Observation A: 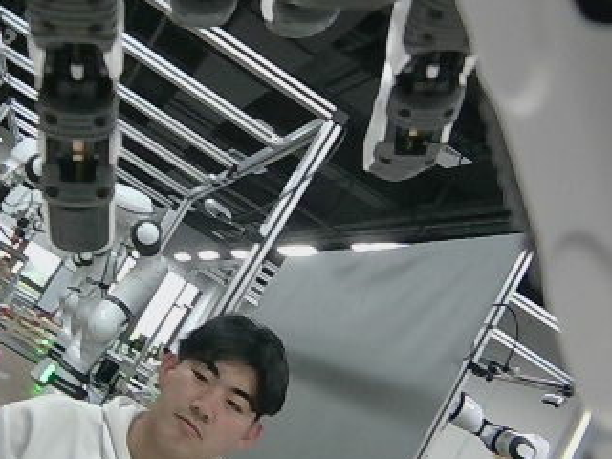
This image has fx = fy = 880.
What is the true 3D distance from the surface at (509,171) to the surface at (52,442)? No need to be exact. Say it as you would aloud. one hundred forty-four centimetres
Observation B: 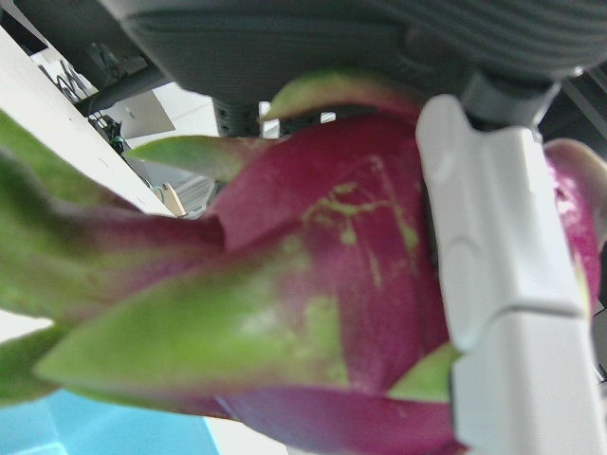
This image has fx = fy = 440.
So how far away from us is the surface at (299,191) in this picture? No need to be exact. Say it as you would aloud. nine centimetres
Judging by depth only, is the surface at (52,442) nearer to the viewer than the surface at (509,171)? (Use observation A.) no
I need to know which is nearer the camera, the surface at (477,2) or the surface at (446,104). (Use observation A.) the surface at (477,2)
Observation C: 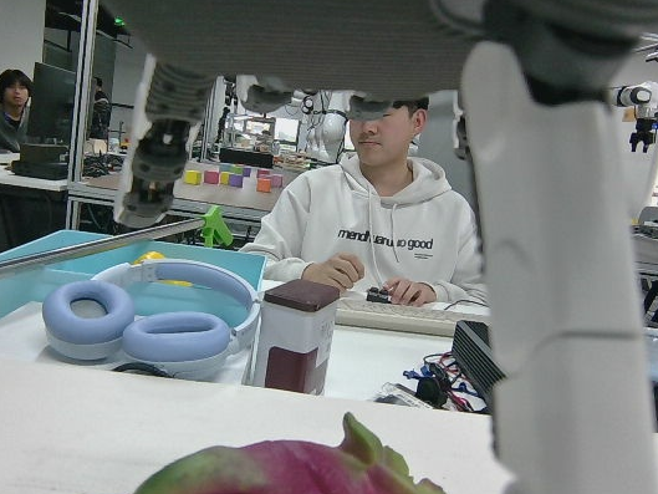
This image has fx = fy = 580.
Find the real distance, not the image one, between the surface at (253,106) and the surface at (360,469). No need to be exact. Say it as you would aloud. twelve centimetres
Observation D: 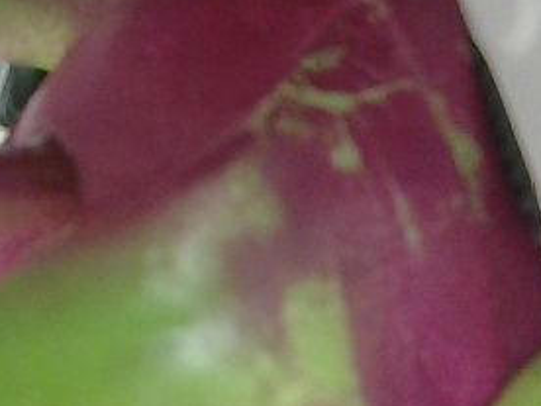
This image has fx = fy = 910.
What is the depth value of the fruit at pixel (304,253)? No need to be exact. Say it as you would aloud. eight centimetres
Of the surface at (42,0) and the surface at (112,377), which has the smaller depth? the surface at (112,377)
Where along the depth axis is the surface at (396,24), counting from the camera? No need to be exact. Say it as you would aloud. eight centimetres
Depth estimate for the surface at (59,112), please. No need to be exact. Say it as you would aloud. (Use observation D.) ten centimetres
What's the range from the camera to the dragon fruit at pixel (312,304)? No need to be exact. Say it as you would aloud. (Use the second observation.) eight centimetres
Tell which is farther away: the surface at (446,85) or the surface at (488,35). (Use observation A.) the surface at (446,85)
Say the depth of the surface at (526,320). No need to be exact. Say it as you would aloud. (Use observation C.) seven centimetres
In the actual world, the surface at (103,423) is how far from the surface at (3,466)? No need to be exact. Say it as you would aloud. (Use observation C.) seven centimetres
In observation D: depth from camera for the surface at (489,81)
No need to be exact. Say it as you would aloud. nine centimetres
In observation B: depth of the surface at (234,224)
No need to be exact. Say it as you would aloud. nine centimetres
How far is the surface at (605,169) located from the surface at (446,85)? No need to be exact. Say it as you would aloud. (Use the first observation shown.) thirteen centimetres
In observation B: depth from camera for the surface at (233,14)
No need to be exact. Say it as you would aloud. eight centimetres
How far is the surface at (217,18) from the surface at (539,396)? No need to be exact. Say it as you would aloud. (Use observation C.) seven centimetres
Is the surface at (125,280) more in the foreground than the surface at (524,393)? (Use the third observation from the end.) no
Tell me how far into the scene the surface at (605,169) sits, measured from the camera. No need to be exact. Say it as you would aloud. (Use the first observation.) seven centimetres
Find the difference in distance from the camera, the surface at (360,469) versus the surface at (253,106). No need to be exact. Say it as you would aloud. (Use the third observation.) three centimetres
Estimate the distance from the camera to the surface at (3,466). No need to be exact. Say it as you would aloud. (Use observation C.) thirty-three centimetres
